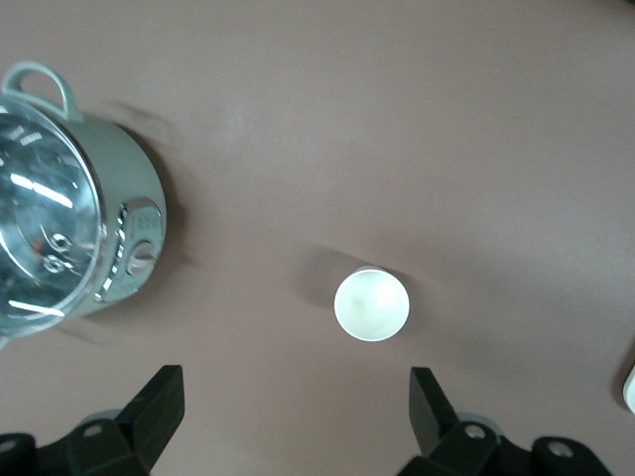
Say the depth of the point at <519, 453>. Roughly 102 millimeters from the viewpoint.
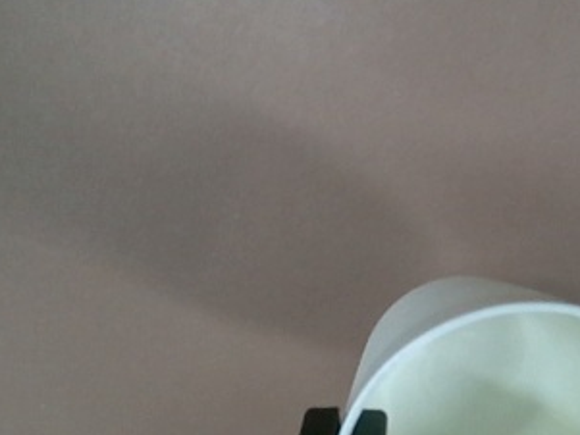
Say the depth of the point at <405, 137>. Roughly 263 millimeters from the viewpoint.
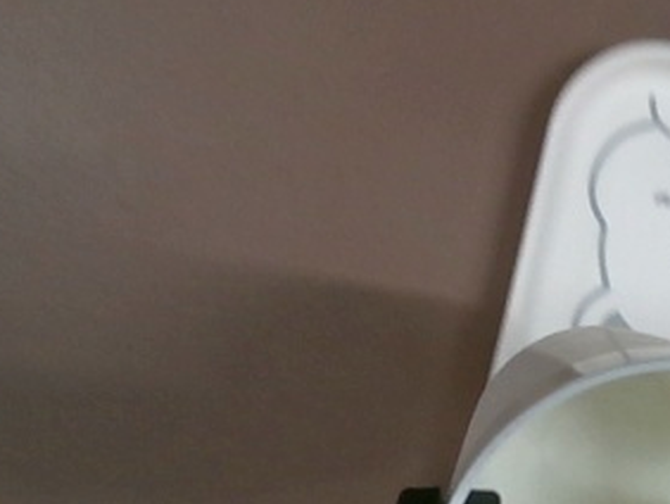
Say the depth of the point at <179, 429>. Roughly 282 millimeters from the viewpoint.
